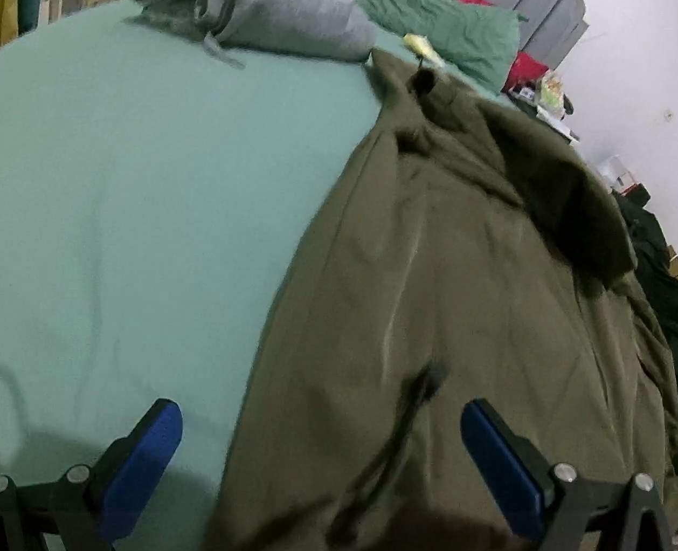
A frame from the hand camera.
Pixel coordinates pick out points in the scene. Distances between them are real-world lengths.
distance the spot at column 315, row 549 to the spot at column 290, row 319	3.7 inches.
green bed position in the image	column 82, row 195
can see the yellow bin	Nope.
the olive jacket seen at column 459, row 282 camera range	8.2 inches.
